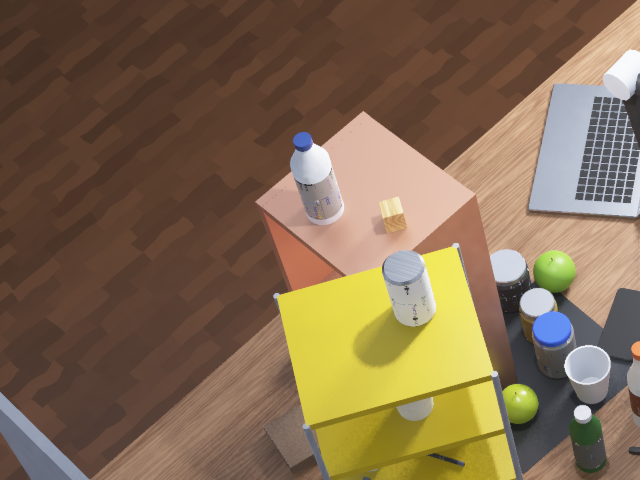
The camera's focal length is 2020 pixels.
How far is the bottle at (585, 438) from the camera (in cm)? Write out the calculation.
Actual span ≈ 5.7 cm
Edge pixels: (571, 441), (602, 436)
Span in the image = √((602 − 571)² + (441 − 436)²) = 31 px
Distance = focal length × actual span / span in the image = 2020 × 5.7 / 31 = 371.4 cm
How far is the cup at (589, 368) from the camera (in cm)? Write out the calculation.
Actual span ≈ 10.1 cm
Edge pixels: (579, 348), (603, 397)
Span in the image = √((603 − 579)² + (397 − 348)²) = 55 px
Distance = focal length × actual span / span in the image = 2020 × 10.1 / 55 = 370.9 cm
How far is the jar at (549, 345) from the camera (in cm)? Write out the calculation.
Actual span ≈ 7.2 cm
Edge pixels: (535, 348), (574, 341)
Span in the image = √((574 − 535)² + (348 − 341)²) = 40 px
Distance = focal length × actual span / span in the image = 2020 × 7.2 / 40 = 363.6 cm
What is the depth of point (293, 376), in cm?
391.6
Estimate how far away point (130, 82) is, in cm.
563.0
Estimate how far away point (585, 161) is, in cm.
406.2
